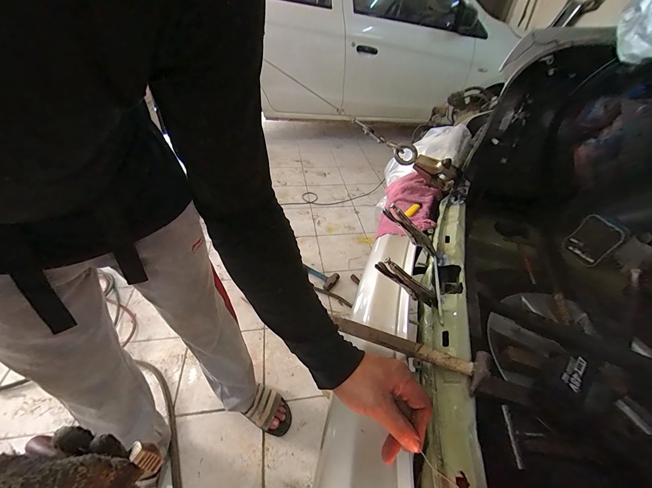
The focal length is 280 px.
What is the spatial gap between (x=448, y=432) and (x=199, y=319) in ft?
1.789

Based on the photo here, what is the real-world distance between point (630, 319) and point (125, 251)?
4.082 ft

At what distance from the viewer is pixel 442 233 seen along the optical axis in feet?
2.275

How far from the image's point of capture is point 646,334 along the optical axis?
0.749 m

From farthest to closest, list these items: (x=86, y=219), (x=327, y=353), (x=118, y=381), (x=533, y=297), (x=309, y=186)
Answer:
1. (x=309, y=186)
2. (x=533, y=297)
3. (x=118, y=381)
4. (x=86, y=219)
5. (x=327, y=353)

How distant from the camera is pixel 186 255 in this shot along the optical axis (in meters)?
0.564

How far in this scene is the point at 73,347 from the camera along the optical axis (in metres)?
0.521

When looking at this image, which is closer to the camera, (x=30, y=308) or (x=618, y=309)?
(x=30, y=308)

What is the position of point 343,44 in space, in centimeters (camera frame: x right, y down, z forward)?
(14.7, -168.1, 239.7)

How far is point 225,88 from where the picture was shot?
0.281m

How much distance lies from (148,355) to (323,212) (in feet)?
4.206

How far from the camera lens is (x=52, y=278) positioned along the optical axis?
43.4 centimetres

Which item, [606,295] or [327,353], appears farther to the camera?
[606,295]

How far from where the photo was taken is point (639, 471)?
1.559 ft

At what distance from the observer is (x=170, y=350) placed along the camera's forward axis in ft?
3.735

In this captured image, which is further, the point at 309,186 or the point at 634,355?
the point at 309,186

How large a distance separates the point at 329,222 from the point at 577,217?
1265mm

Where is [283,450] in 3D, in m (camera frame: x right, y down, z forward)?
(-0.139, 0.671, 0.924)

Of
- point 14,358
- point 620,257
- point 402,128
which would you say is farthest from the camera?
point 402,128

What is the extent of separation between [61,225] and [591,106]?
150.5 cm

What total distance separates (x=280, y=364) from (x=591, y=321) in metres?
1.010

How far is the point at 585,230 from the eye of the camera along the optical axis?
38.06 inches

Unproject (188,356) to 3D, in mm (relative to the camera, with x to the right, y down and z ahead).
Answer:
(-545, 446, 1125)
